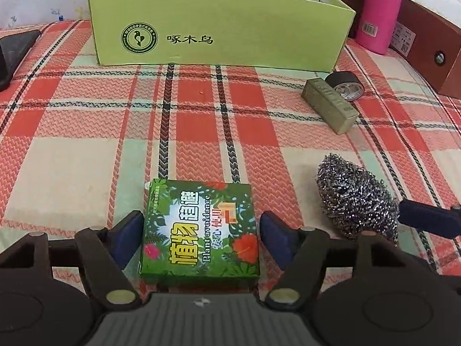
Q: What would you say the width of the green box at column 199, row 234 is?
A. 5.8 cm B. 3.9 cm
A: A. 5.8 cm
